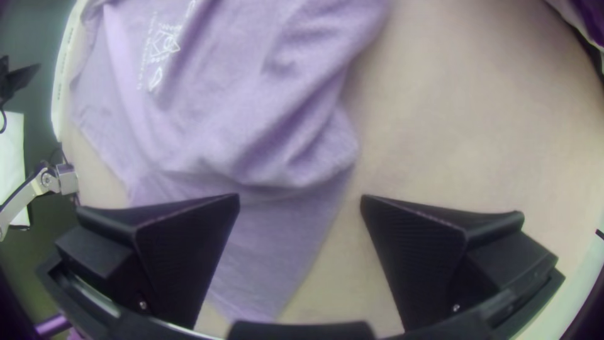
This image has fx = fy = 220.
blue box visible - False.
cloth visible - True.
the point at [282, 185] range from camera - 4.4 in.
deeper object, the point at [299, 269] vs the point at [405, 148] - The point at [299, 269].
